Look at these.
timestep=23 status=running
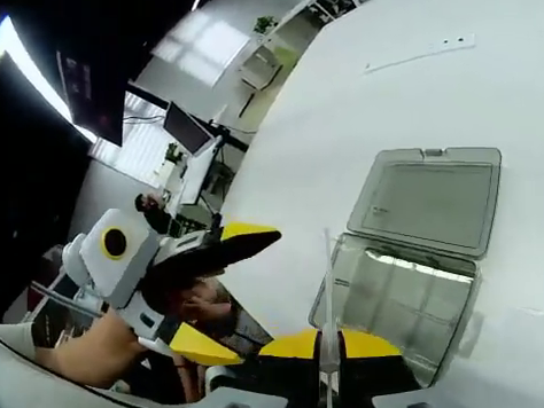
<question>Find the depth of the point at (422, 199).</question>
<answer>22.2 cm</answer>
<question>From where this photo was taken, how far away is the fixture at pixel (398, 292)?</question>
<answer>22.2 cm</answer>
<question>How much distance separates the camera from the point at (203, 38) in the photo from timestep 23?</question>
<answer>383.8 cm</answer>
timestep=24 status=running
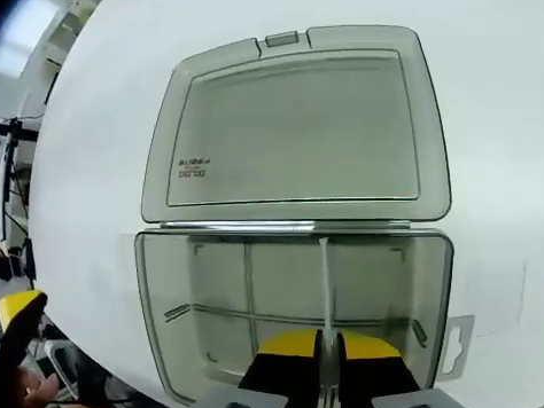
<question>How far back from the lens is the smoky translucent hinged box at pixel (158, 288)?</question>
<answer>13.7 cm</answer>
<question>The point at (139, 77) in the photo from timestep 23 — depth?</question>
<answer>367.6 cm</answer>
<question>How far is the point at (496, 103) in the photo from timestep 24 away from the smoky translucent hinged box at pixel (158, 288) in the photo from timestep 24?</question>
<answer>26.1 cm</answer>
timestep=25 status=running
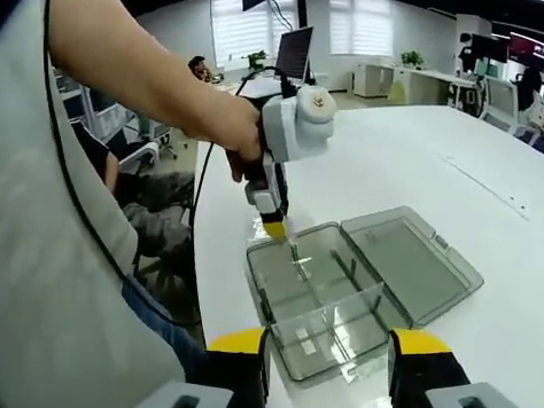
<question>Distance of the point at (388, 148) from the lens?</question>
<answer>54.9 cm</answer>
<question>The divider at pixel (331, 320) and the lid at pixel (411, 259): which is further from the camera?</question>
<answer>the lid</answer>
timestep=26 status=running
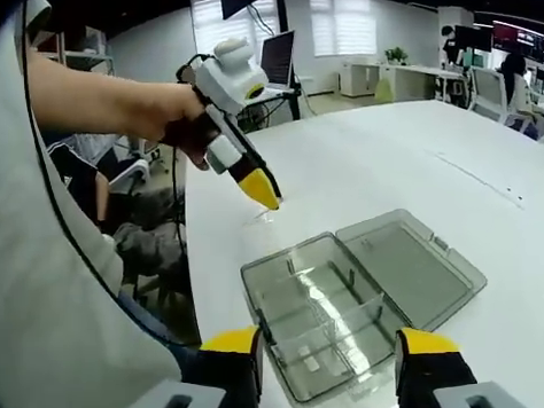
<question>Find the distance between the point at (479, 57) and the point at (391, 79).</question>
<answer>152.3 cm</answer>
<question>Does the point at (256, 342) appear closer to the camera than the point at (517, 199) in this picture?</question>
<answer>yes</answer>
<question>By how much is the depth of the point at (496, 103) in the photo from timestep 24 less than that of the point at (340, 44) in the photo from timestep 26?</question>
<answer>365.9 cm</answer>
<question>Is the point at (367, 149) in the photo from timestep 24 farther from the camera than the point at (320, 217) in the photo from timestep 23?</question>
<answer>no</answer>
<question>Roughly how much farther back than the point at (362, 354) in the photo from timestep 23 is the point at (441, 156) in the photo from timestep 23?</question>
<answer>14.4 cm</answer>
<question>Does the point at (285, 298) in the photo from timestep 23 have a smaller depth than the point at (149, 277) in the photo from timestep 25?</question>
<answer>yes</answer>
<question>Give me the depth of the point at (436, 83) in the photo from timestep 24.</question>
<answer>11.9 cm</answer>
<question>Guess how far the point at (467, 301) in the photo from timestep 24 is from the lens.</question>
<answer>10.3 cm</answer>
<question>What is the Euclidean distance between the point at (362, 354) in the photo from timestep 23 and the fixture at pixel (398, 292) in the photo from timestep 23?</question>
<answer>18.7 cm</answer>
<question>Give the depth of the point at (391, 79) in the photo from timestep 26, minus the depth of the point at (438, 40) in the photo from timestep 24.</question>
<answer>293.5 cm</answer>
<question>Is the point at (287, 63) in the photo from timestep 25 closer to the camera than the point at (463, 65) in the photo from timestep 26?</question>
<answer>yes</answer>
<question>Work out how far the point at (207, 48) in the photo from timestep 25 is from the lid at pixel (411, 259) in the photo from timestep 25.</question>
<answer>419.1 cm</answer>
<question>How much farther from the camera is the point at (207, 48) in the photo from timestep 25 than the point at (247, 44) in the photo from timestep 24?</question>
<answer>313.0 cm</answer>
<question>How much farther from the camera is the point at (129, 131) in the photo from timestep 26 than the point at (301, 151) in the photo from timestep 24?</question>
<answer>12.2 cm</answer>
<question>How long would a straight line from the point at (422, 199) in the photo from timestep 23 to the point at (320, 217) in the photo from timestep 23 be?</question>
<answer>18.6 cm</answer>
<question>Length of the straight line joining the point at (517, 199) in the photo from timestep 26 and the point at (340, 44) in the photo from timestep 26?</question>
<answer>468.7 cm</answer>
